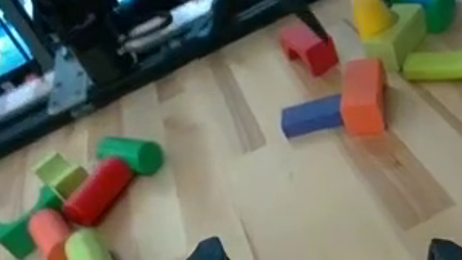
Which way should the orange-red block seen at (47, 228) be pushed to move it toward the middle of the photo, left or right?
Right.
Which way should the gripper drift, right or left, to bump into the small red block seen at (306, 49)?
Right.
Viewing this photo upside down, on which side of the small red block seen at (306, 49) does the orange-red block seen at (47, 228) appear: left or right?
Right.
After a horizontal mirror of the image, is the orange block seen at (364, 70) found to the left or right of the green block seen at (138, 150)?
Left.
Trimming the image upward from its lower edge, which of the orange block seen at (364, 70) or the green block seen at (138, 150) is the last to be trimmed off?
The orange block.
